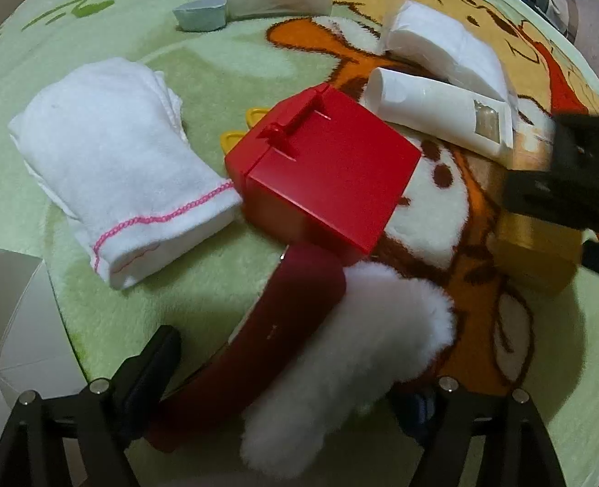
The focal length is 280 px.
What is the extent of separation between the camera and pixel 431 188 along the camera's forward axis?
0.391 feet

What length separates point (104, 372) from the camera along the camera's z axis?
8.3 centimetres

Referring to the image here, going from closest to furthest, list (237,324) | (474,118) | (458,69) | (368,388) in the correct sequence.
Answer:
(368,388), (237,324), (474,118), (458,69)

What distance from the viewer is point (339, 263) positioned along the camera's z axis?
0.267 feet

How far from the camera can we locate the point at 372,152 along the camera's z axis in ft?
0.30

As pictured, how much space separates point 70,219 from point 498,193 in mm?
202

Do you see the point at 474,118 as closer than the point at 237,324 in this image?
No

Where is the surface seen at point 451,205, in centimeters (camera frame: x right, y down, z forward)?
(7.2, -1.8, 11.9)

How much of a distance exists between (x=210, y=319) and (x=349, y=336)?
4.9 centimetres

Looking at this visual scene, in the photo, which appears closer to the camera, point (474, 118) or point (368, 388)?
point (368, 388)

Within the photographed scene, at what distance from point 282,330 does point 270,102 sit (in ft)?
0.33

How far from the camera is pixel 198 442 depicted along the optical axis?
8.1 centimetres

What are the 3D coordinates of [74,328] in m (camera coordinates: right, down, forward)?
(-0.092, 0.035, 0.084)

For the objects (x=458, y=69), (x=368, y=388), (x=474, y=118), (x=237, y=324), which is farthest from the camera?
(x=458, y=69)

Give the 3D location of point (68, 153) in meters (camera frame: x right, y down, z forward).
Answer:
(-0.082, -0.034, 0.072)

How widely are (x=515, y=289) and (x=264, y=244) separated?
0.415ft

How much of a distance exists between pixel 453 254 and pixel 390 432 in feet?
0.26

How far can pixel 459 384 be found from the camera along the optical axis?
69 millimetres

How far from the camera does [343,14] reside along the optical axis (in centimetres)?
15.5

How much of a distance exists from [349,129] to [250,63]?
7.9 cm

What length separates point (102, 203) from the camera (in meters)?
0.07

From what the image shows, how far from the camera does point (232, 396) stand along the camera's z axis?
0.07m

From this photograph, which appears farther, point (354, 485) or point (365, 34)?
point (365, 34)
